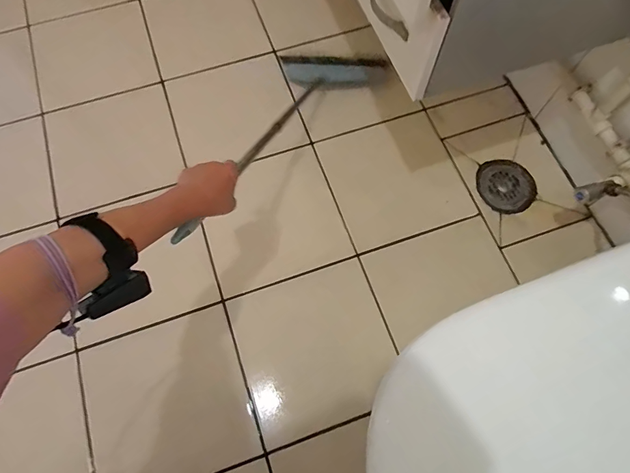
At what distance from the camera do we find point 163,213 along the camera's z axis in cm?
46.4

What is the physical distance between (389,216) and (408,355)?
55.1 cm

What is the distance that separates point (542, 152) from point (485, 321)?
75.0 centimetres

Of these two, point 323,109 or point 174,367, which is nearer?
point 174,367

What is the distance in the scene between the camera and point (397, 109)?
3.366 ft

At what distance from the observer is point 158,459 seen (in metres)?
0.780

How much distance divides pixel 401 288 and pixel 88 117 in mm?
942

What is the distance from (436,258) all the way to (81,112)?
988 millimetres

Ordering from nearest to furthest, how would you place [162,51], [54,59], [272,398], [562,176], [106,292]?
[106,292] < [272,398] < [562,176] < [54,59] < [162,51]

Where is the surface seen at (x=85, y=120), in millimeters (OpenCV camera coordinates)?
(-626, -315, 1116)

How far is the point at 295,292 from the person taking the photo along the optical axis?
88.3 cm

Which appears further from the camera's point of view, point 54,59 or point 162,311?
point 54,59

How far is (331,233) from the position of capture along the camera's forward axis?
36.31 inches

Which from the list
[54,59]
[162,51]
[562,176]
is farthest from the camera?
[162,51]

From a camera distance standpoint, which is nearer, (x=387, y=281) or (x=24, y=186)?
(x=387, y=281)

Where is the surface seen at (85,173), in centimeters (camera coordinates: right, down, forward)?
(-68.1, -18.8, 121.7)

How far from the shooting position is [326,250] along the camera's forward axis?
2.977ft

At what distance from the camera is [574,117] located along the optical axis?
0.940 m

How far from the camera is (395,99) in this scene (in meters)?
1.026

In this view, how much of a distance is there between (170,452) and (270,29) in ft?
3.749

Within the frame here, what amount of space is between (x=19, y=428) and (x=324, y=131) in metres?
0.884

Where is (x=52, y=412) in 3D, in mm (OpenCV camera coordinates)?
(-508, 341, 794)

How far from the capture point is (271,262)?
0.887 meters
